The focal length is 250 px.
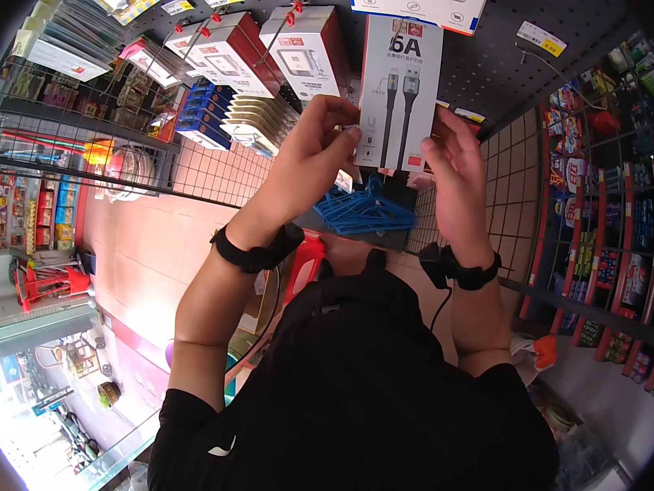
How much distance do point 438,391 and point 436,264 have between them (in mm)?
415

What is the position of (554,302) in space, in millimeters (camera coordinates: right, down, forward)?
(1457, 366, 1077)

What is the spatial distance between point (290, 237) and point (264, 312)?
1.889 ft

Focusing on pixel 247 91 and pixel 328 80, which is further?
pixel 247 91

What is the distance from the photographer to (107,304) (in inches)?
75.58

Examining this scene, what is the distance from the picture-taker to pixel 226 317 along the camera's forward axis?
26.9cm

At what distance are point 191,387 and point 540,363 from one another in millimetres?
1650

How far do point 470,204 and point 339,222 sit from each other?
104.0 cm

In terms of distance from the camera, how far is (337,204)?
4.077 ft

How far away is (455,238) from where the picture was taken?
0.833ft

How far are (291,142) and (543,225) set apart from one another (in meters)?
1.606

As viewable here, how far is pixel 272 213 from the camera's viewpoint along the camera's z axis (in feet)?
0.752

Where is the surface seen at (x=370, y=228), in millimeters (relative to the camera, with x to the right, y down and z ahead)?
(221, -84, 1264)

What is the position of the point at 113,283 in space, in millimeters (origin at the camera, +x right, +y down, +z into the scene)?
(-2193, 381, 1867)

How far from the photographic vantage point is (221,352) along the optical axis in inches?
10.87

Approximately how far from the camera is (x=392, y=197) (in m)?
1.159

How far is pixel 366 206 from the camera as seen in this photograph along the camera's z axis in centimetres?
121.7

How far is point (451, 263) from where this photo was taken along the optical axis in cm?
28.7

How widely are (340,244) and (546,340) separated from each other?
1.364 m
